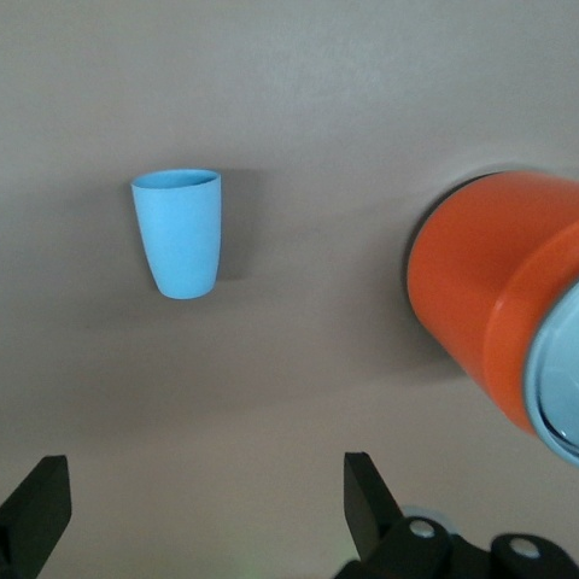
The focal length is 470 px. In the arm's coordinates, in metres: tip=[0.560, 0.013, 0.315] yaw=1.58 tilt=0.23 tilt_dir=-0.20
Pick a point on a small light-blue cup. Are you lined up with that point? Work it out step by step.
Small light-blue cup: at (177, 202)
Where the gripper would land: (238, 246)
Gap right in the picture ≈ -0.046 m
Gap up in the picture ≈ 0.054 m
Picture right, in the arm's axes = (cos(yaw), sin(yaw)) = (cos(1.58), sin(1.58)) = (-0.009, 1.000)
Picture up, in the arm's axes = (-sin(yaw), cos(yaw)) = (-1.000, -0.009)
Move = gap right · picture right + gap up · picture up = -0.046 · (-0.009, 1.000) + 0.054 · (-1.000, -0.009) = (-0.054, -0.046) m
Target = tip + move = (0.560, 0.013) + (-0.054, -0.046) = (0.506, -0.033) m
Distance to move = √((-0.054)² + (-0.046)²) = 0.071 m
Lined up (within 0.02 m)? 0.071 ≥ 0.02, so no
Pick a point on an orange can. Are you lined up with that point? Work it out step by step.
Orange can: at (515, 262)
Where the gripper would land: (238, 246)
Gap right in the picture ≈ 0.185 m
Gap up in the picture ≈ 0.027 m, ignoring height (the point only appears below the landing spot because of the viewpoint)
Picture right, in the arm's axes = (cos(yaw), sin(yaw)) = (cos(1.58), sin(1.58)) = (-0.009, 1.000)
Picture up, in the arm's axes = (-sin(yaw), cos(yaw)) = (-1.000, -0.009)
Move = gap right · picture right + gap up · picture up = 0.185 · (-0.009, 1.000) + 0.027 · (-1.000, -0.009) = (-0.029, 0.185) m
Target = tip + move = (0.560, 0.013) + (-0.029, 0.185) = (0.531, 0.198) m
Distance to move = √((-0.029)² + 0.185²) = 0.187 m
Lined up (within 0.02 m)? 0.187 ≥ 0.02, so no
